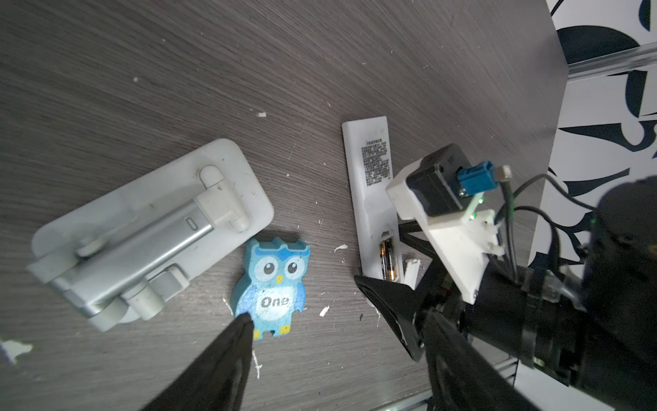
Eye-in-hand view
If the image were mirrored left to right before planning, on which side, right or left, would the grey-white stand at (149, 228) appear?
right
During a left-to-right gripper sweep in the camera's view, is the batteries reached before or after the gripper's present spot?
after
